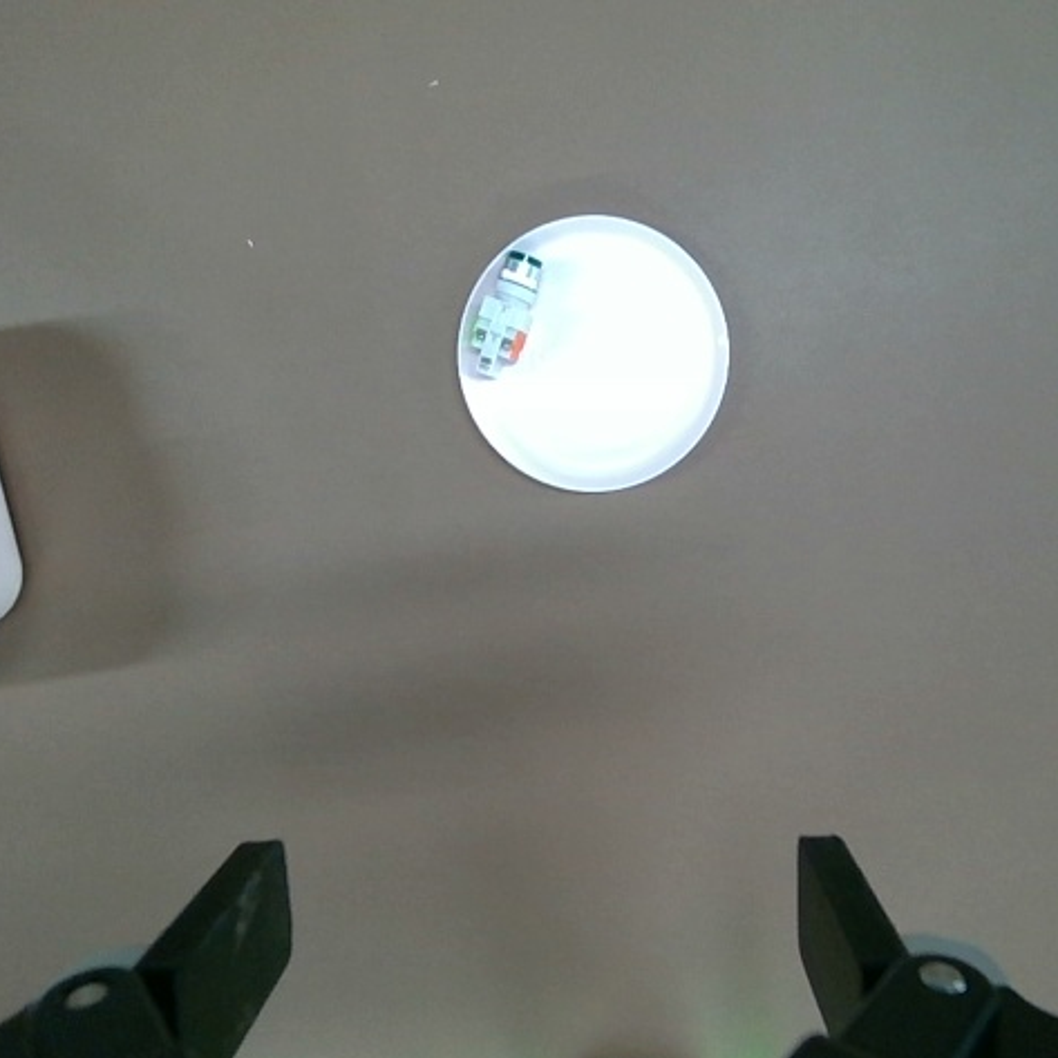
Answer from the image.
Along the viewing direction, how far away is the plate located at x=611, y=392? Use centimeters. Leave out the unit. 60.6
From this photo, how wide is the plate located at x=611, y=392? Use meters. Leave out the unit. 0.185
